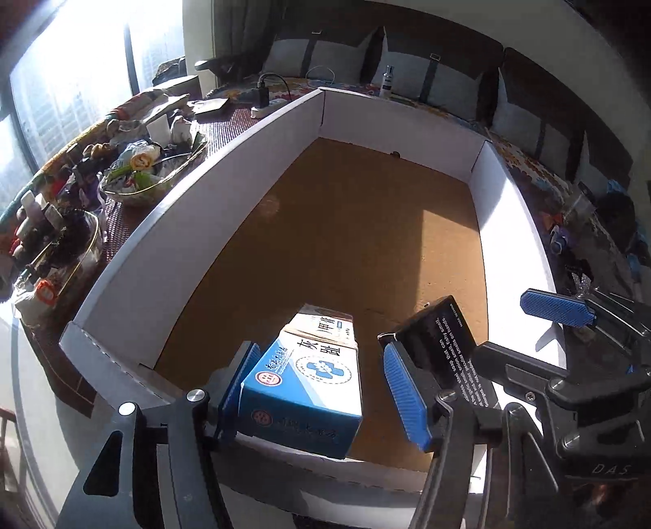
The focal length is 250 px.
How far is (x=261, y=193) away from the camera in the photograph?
29.2 centimetres

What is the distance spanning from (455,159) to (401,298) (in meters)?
0.30

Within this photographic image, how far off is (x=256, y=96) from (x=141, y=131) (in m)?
0.42

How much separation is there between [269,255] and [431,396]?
0.21m

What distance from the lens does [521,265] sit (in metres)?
0.18

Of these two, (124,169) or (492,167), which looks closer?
(492,167)

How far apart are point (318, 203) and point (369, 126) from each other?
7.92 inches

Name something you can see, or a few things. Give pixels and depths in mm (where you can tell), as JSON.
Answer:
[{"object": "blue box", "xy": [303, 390], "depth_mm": 80}, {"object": "tray", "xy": [191, 227], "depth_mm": 184}, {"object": "glass bowl", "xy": [166, 182]}]

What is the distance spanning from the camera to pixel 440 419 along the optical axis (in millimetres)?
67

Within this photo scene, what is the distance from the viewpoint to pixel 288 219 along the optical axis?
10.99 inches

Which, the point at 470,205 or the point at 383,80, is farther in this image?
the point at 383,80

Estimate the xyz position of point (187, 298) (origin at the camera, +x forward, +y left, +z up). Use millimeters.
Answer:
(210, 122, -16)

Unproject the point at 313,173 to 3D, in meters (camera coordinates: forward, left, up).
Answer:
(0.335, 0.008, 0.154)

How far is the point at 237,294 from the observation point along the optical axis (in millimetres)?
223

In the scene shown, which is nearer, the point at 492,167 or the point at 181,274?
the point at 181,274

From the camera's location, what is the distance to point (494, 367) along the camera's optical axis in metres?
0.09

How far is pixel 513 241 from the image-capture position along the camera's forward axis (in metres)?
0.20

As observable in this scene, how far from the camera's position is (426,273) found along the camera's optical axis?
0.25 m
